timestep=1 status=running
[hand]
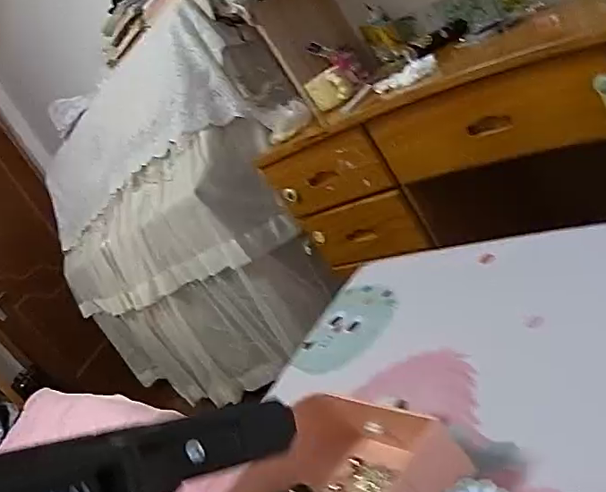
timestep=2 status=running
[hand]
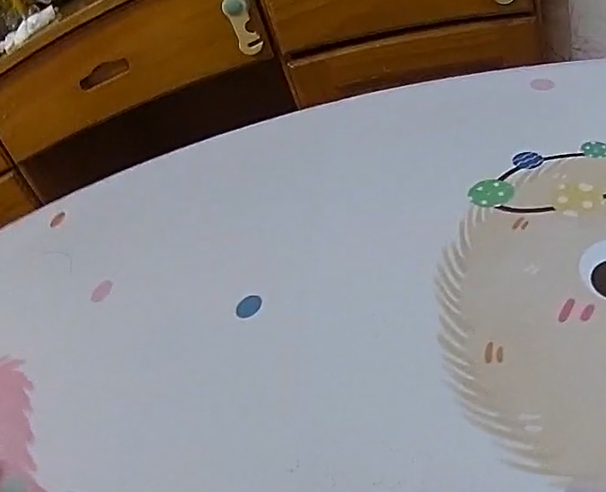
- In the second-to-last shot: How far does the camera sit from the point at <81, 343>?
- ~3.33m
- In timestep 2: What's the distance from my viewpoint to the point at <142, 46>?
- ~0.72m
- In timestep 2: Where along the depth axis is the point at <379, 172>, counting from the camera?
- ~0.24m
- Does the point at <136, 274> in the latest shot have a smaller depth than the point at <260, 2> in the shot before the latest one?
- yes
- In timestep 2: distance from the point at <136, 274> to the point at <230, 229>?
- ~0.05m
